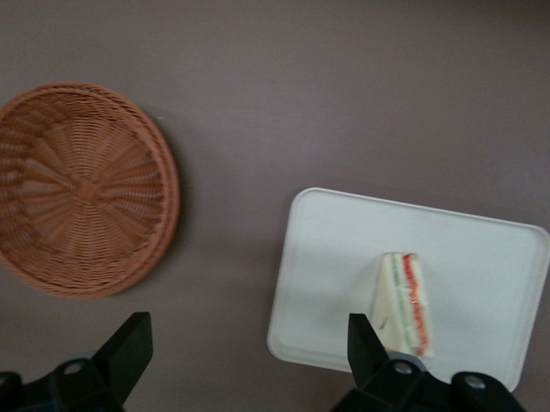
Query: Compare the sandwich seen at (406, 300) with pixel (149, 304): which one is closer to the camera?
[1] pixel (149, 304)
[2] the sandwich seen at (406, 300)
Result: 2
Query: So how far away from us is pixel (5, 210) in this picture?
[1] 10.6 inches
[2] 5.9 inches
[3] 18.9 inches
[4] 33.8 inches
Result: 3
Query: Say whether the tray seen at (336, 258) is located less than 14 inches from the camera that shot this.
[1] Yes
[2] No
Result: 2
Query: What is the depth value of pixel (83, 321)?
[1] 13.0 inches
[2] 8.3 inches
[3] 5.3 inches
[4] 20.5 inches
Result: 4
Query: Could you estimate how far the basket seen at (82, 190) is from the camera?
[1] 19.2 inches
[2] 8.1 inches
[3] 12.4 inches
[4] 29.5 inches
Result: 1
